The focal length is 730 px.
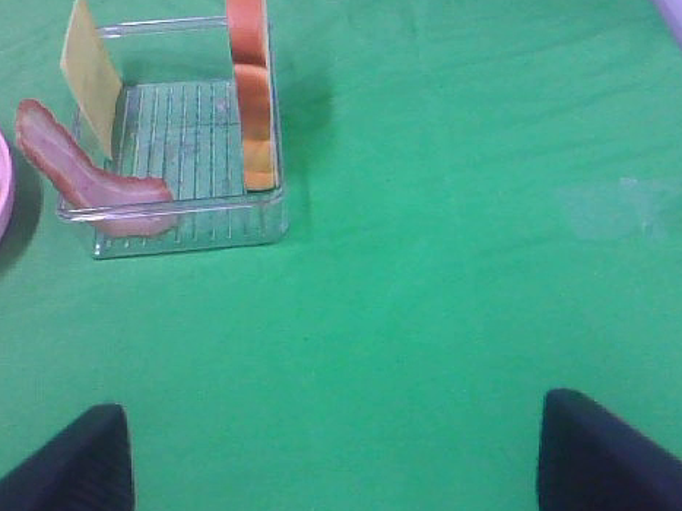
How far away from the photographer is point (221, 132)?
528 mm

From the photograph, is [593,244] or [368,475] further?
[593,244]

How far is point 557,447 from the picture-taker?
11.2 centimetres

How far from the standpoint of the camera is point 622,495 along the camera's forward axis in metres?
0.092

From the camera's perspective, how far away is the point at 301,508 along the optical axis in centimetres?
35.3

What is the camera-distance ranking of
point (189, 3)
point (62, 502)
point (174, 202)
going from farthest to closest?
1. point (189, 3)
2. point (174, 202)
3. point (62, 502)

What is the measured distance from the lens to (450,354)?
40.7 centimetres

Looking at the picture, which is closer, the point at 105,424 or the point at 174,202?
the point at 105,424

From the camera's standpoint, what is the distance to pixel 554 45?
0.589m

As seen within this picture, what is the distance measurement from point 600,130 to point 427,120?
0.122 metres

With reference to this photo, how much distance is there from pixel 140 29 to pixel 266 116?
0.167 metres

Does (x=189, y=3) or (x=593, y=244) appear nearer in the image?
(x=593, y=244)

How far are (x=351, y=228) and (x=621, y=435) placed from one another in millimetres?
371

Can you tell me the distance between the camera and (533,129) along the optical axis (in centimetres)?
52.6

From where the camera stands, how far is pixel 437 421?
0.381 m

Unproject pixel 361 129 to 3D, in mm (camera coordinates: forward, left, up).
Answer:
(528, -15, 91)

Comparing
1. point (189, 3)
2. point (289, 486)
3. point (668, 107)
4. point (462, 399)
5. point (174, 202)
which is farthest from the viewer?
point (189, 3)

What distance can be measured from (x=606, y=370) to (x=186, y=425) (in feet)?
0.744

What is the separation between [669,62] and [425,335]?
32.3 centimetres

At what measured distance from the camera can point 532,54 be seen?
581 mm

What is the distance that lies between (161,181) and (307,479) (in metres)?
0.215

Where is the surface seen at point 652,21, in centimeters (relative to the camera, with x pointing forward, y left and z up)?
(60.7, -25.3, 19.1)

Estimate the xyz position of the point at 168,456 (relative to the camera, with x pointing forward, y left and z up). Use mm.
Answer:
(371, 88, -102)
